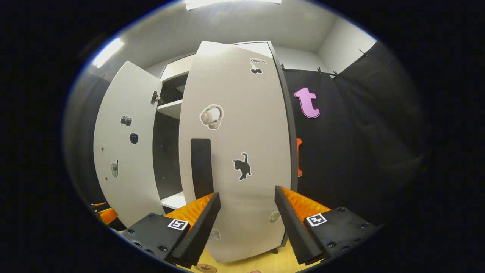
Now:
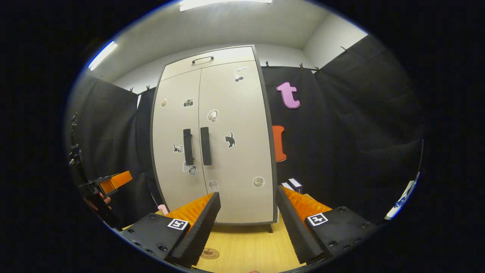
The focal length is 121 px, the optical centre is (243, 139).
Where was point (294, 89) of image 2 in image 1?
[314, 96]
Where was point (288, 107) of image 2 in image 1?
[307, 116]
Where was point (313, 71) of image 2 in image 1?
[331, 76]
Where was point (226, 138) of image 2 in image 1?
[233, 162]
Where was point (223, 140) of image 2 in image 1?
[229, 165]
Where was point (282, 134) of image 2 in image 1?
[300, 147]
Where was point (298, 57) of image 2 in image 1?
[313, 61]
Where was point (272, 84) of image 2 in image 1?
[289, 89]
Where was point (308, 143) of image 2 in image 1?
[327, 158]
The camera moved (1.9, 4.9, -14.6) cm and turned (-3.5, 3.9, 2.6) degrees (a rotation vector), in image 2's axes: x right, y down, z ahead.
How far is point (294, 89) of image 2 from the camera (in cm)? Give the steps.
Same point in image 1: (314, 96)
Lens distortion: too large to triangulate
Estimated depth ~ 94.2 cm
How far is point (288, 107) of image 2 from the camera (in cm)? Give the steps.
Same point in image 1: (307, 116)
Lens distortion: too large to triangulate
Estimated depth ~ 94.1 cm
